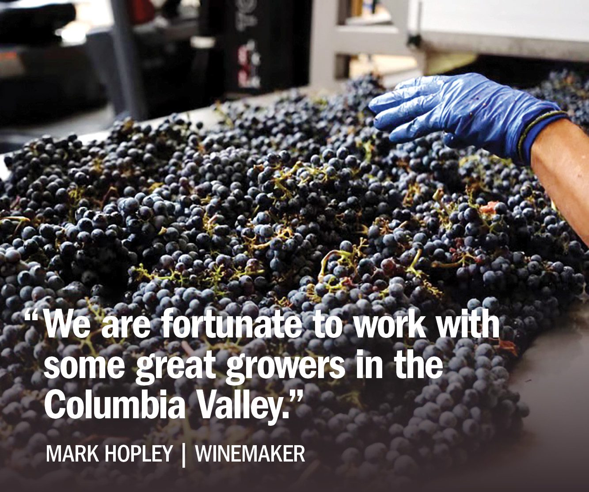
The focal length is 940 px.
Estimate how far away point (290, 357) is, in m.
0.824
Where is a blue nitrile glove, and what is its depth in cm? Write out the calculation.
Pixel: (466, 114)
Edge pixels: (370, 104), (565, 116)
Span in the image = √((565 - 370)² + (116 - 104)²) = 195 px
Physical span ≈ 21.1 cm
Depth = focal length · physical span / span in the image = 940 · 21.1 / 195 = 101.7 cm
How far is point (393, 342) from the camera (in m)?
0.846
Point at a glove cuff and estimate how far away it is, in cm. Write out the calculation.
Pixel: (534, 133)
Edge pixels: (516, 163), (559, 109)
Span in the image = √((559 - 516)² + (163 - 109)²) = 69 px
Physical span ≈ 7.3 cm
Depth = focal length · physical span / span in the image = 940 · 7.3 / 69 = 99.4 cm
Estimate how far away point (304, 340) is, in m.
0.828
